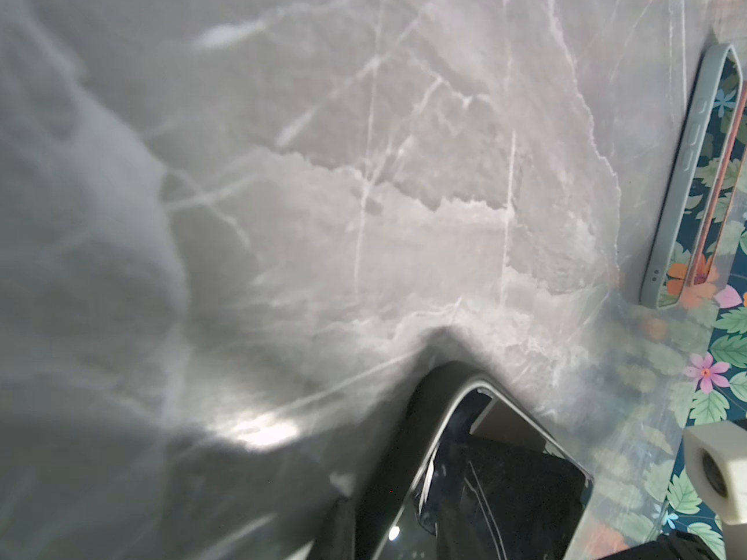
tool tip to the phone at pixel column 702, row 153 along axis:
18.4 cm
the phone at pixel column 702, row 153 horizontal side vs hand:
right
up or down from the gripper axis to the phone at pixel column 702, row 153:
up
